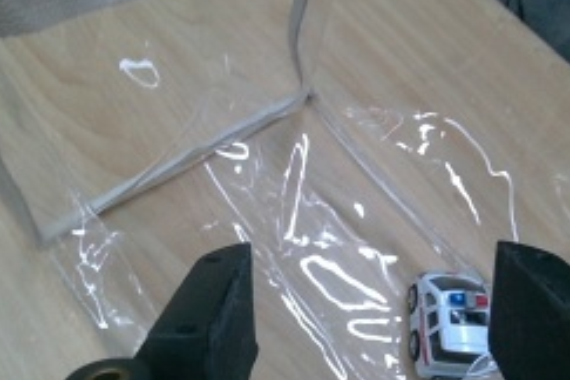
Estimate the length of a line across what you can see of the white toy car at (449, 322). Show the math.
Actual size ~ 5.6 cm
Opposite edges: (449, 273), (449, 376)
Apparent size = 376 - 273 = 103 px
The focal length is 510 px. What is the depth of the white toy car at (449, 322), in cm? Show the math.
Distance = focal length * actual size / apparent size = 510 * 5.6 / 103 = 27.7 cm
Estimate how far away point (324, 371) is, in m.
0.28
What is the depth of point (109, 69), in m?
0.34
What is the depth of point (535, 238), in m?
0.34
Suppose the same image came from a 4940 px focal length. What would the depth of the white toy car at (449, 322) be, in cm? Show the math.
Distance = focal length * actual size / apparent size = 4940 * 5.6 / 103 = 268.6 cm
